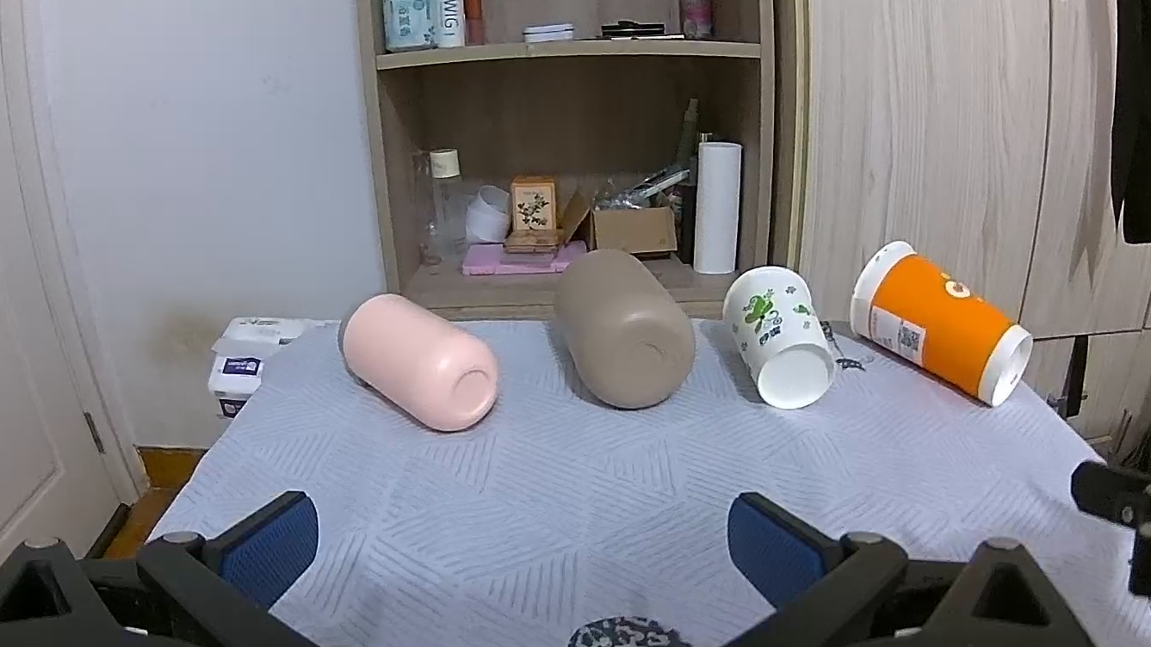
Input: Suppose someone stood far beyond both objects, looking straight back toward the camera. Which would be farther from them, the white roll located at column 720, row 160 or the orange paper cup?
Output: the orange paper cup
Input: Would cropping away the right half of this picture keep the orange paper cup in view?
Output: no
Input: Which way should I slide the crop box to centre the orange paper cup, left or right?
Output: right
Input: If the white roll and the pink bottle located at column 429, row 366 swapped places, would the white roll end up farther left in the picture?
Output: yes
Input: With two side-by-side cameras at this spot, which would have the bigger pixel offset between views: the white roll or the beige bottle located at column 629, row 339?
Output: the beige bottle
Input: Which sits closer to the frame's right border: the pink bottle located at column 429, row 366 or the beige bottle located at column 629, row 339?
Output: the beige bottle
